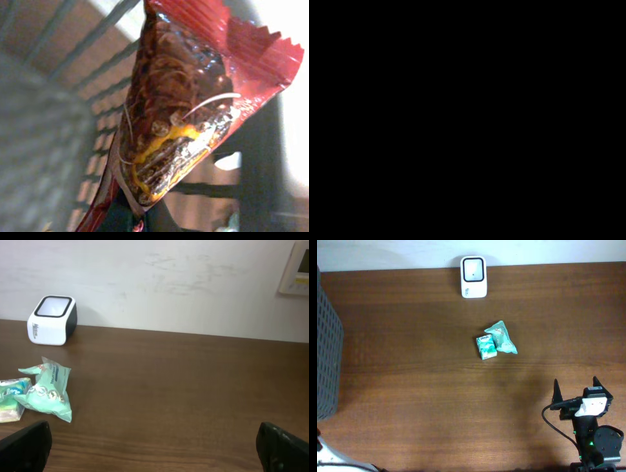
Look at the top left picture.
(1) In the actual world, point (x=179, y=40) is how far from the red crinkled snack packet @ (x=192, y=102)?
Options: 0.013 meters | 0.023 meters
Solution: 0.023 meters
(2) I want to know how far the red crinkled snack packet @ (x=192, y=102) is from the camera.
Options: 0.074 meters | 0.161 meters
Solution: 0.074 meters
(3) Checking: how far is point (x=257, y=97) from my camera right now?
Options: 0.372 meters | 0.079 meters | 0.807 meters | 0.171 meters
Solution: 0.079 meters
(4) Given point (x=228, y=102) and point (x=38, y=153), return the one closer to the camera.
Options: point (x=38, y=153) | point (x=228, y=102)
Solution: point (x=228, y=102)
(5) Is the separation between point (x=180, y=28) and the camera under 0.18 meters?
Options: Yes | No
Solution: Yes
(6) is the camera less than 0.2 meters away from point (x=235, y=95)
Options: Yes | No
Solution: Yes
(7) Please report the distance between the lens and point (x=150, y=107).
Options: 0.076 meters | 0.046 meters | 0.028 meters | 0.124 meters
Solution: 0.076 meters
